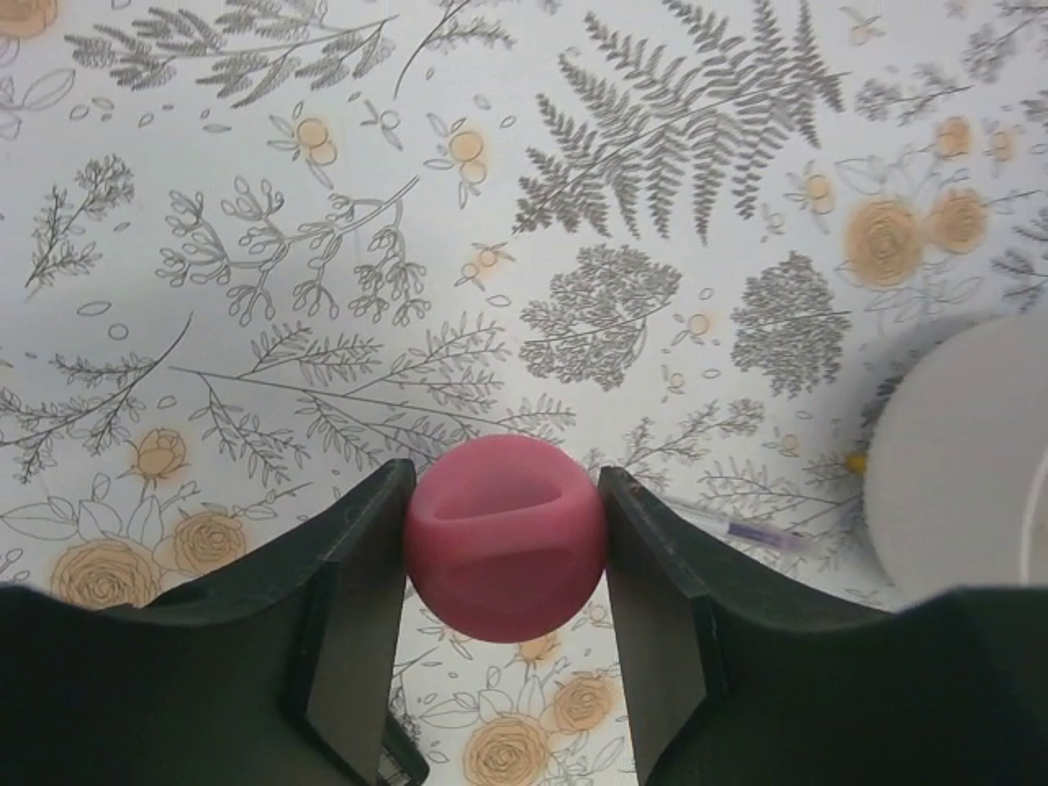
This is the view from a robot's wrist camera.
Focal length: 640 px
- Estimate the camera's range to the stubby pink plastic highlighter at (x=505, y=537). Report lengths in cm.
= 11.9
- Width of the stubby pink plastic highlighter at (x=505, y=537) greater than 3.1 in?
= no
